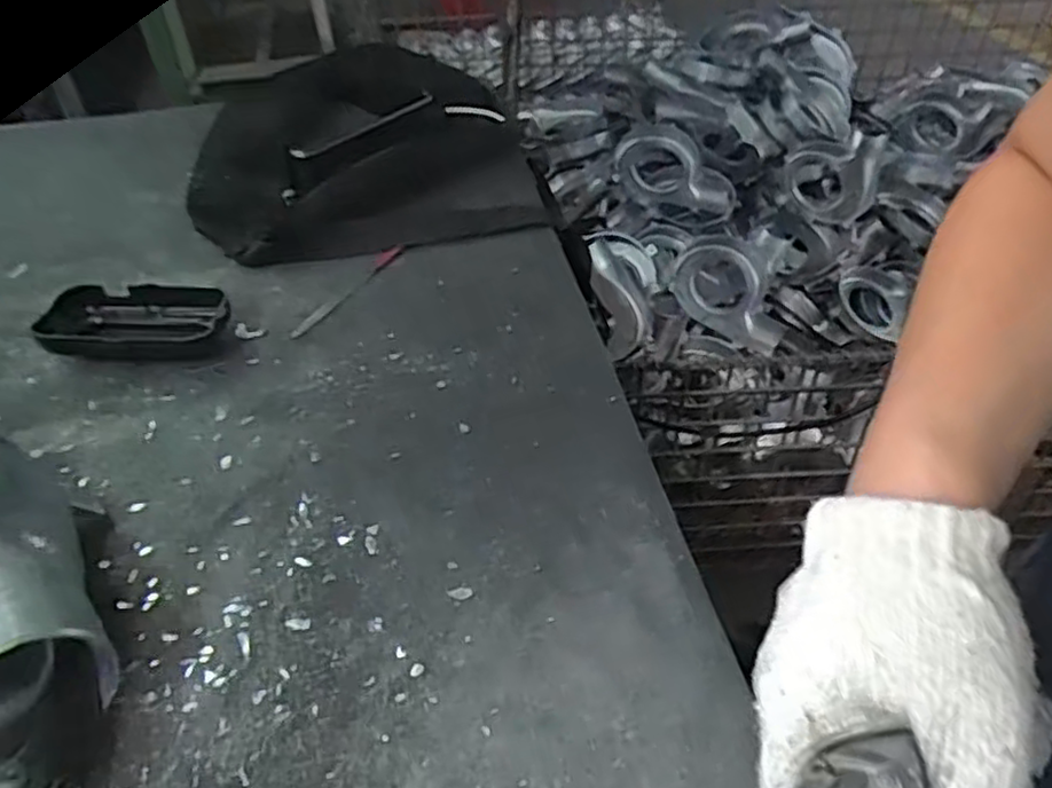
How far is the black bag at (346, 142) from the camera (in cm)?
60.6
